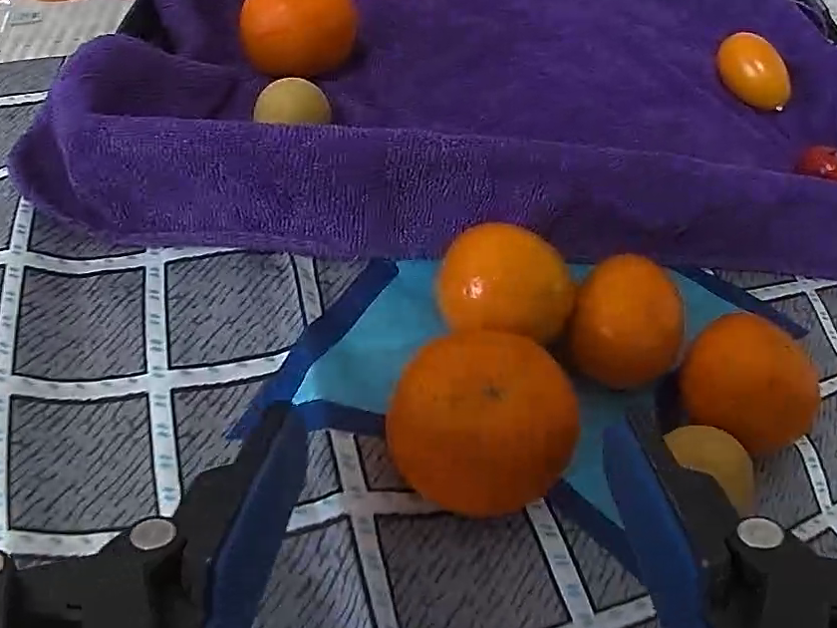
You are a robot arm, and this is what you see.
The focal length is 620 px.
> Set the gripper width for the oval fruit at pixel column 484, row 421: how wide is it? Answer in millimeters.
39mm
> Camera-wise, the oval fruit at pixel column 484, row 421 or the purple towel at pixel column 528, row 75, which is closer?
The oval fruit
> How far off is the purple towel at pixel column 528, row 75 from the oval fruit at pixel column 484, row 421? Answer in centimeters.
16.3cm
